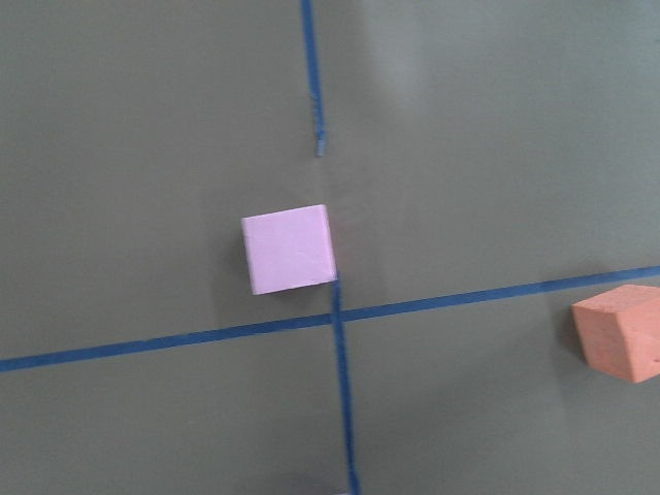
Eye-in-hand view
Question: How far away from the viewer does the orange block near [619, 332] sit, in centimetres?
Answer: Around 39.1 cm.

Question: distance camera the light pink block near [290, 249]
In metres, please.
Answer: Its depth is about 0.364 m.

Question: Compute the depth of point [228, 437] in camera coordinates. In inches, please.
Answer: Close to 16.4 in.

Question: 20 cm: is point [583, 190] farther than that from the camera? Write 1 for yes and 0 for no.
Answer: 1

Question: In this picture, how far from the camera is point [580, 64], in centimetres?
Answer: 45.5 cm.

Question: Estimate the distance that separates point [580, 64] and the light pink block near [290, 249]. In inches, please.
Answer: approx 13.1 in

